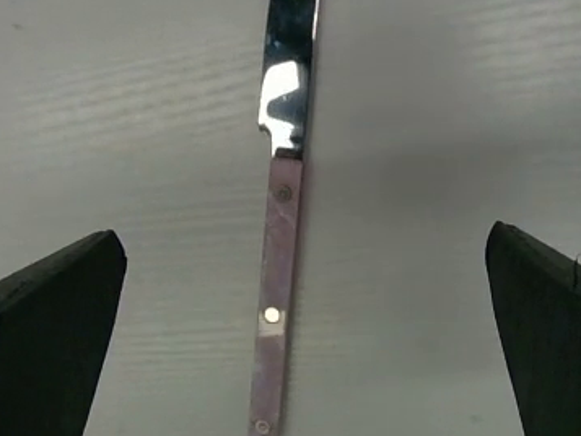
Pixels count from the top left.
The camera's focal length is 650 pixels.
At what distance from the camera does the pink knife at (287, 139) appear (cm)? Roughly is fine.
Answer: Somewhere near 23 centimeters.
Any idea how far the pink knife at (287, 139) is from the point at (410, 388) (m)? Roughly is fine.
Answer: Best guess: 0.10 meters.
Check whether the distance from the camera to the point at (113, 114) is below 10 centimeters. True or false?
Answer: False.
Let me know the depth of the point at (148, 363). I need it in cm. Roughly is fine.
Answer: Looks like 26 centimeters.
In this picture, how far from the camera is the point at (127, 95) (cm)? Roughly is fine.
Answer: About 24 centimeters.
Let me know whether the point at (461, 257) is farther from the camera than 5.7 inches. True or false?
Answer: True.
